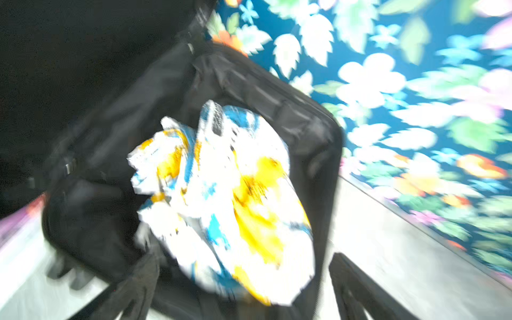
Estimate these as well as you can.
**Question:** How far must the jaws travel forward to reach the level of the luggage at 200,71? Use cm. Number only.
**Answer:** 30.4

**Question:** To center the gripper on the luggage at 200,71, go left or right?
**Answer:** left

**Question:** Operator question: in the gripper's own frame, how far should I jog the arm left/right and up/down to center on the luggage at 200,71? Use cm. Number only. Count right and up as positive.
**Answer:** (-8.2, 8.0)

